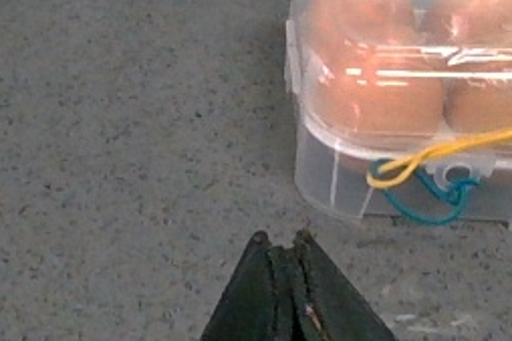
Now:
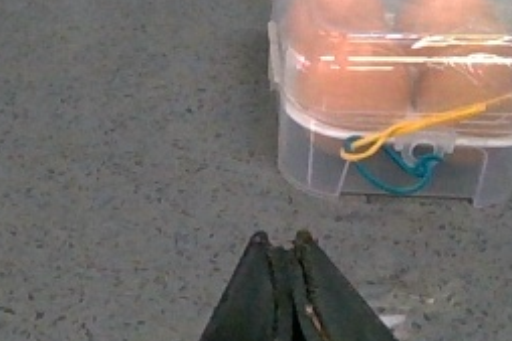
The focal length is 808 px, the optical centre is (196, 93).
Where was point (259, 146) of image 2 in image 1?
[274, 158]
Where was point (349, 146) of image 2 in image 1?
[377, 170]
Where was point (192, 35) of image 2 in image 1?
[202, 26]
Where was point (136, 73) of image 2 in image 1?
[140, 71]
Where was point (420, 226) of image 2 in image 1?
[451, 254]
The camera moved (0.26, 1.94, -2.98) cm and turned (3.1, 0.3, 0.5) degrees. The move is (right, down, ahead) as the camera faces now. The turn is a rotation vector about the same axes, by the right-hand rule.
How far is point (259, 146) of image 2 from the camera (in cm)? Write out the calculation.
Match in image 1: (274, 158)
Lens distortion: small
Corrected for the turn = (274, 158) rotated by (-3.1, -0.3, -0.5) degrees = (271, 202)
Disparity in y = 202 - 146 = 56 px
Pixels from centre = 202 - 93 = 109 px
Depth = (focal length × move down - pixels from centre × move ahead) / disparity = (808 × 1.94 - 109 × (-2.98)) / 56 = (1567.52 - (-324.82)) / 56 = 1892.34 / 56 = 33.8 cm
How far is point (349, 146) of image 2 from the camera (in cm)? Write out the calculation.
Match in image 1: (377, 170)
Lens distortion: small
Corrected for the turn = (377, 170) rotated by (-3.1, -0.3, -0.5) degrees = (375, 213)
Disparity in y = 213 - 146 = 67 px
Pixels from centre = 213 - 93 = 120 px
Depth = (focal length × move down - pixels from centre × move ahead) / disparity = (808 × 1.94 - 120 × (-2.98)) / 67 = (1567.52 - (-357.6)) / 67 = 1925.12 / 67 = 28.7 cm
